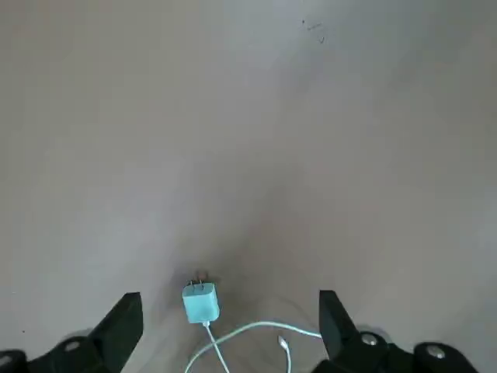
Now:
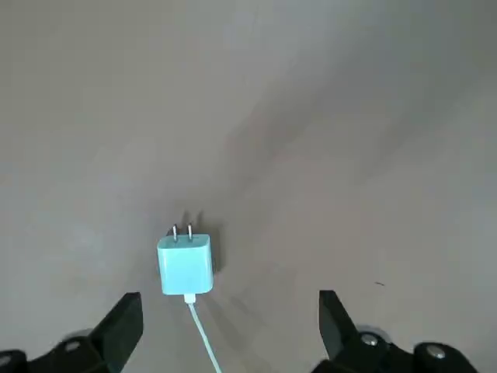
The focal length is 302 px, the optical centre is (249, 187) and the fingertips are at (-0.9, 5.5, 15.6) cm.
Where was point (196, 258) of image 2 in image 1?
[206, 300]
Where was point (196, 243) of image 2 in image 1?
[206, 290]
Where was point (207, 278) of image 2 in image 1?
[216, 309]
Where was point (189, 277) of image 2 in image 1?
[204, 311]
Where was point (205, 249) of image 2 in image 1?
[211, 293]
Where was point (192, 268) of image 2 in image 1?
[205, 304]
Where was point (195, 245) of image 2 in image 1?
[206, 291]
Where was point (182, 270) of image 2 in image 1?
[199, 306]
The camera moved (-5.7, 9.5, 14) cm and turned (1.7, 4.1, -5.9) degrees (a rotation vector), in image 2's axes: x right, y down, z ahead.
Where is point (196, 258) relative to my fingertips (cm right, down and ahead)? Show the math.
In image 1: (206, 300)
Lens distortion: small
Corrected for the turn = (206, 300) rotated by (-1.7, -4.1, 5.9) degrees = (171, 306)
Disparity in y = 306 − 258 = 48 px
Pixels from centre = 306 − 187 = 119 px
Depth = (focal length × move down − pixels from centre × move ahead) ÷ disparity = (302 × 9.5 − 119 × 14) ÷ 48 = (2869 − 1666) ÷ 48 = 1203 ÷ 48 = 25.1 cm
Right of the camera = (x − centre x) × depth ÷ focal length = (196 − 249) × 25.1 ÷ 302 = -4.4 cm
Down from the camera = (y − centre y) × depth ÷ focal length = (258 − 187) × 25.1 ÷ 302 = 5.9 cm
Offset = (right, down, depth) − fingertips = (-4.4, 5.9, 25.1) − (-0.9, 5.5, 15.6) = (-3.5, 0.4, 9.5) cm
Between the fingers? no
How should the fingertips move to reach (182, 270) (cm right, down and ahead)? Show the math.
In image 1: (199, 306)
Lens distortion: too large to triangulate
Depth ≈ 24.7 cm
Right of the camera = (x − centre x) × depth ÷ focal length = (182 − 249) × 24.7 ÷ 302 = -5.5 cm
Down from the camera = (y − centre y) × depth ÷ focal length = (270 − 187) × 24.7 ÷ 302 = 6.8 cm
Offset = (right, down, depth) − fingertips = (-5.5, 6.8, 24.7) − (-0.9, 5.5, 15.6) = (-4.6, 1.3, 9.1) cm
Between the fingers? no
